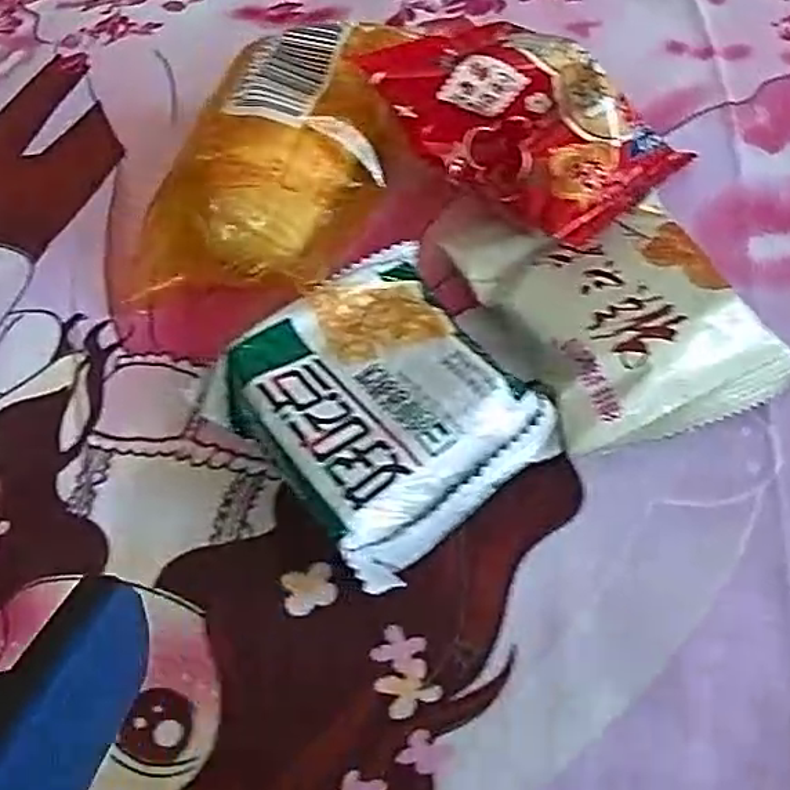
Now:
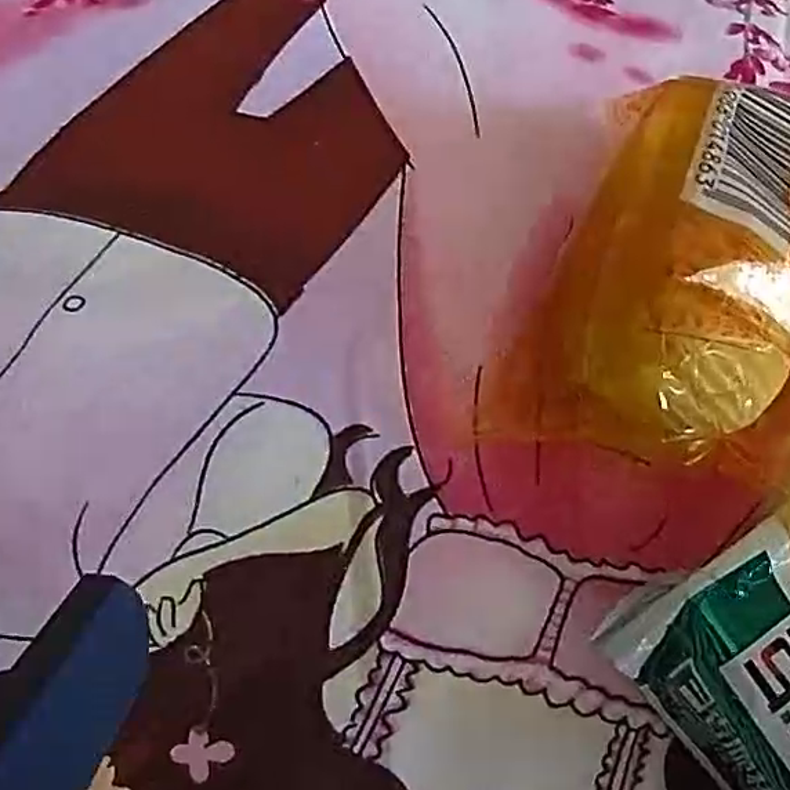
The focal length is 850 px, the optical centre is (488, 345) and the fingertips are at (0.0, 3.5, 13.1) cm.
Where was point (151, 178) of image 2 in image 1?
out of view
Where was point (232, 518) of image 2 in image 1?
[5, 383]
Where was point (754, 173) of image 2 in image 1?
[281, 81]
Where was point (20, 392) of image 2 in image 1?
out of view
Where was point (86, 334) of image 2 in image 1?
out of view
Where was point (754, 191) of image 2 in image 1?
[277, 93]
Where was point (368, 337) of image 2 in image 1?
[87, 262]
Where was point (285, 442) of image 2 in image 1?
[35, 333]
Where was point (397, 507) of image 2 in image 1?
[97, 357]
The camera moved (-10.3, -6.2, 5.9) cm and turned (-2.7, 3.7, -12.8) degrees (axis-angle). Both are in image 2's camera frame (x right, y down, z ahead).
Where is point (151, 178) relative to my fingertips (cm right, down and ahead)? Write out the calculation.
In image 1: out of view, so can't triangulate
Depth: about 18.1 cm
Right of the camera: about -7.7 cm
Down from the camera: about -3.8 cm
Offset = (right, down, depth) - fingertips = (-7.7, -3.8, 18.1) - (0.0, 3.5, 13.1) = (-7.7, -7.3, 5.0) cm
Between the fingers? no
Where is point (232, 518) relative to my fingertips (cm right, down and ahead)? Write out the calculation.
In image 1: (5, 383)
Lens distortion: too large to triangulate
Depth: about 14.6 cm
Right of the camera: about -4.6 cm
Down from the camera: about 3.1 cm
Offset = (right, down, depth) - fingertips = (-4.6, 3.1, 14.6) - (0.0, 3.5, 13.1) = (-4.6, -0.4, 1.5) cm
Between the fingers? no
